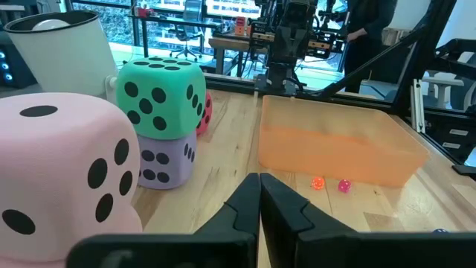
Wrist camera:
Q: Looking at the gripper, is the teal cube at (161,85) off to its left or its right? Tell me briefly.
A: That's left.
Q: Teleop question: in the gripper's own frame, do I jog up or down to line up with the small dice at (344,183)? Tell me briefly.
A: Move the gripper down.
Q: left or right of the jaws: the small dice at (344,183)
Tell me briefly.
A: The small dice at (344,183)? right.
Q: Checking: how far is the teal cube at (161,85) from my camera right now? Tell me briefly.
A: 246 millimetres.
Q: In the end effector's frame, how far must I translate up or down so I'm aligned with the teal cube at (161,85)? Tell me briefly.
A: Shift 20 millimetres up.
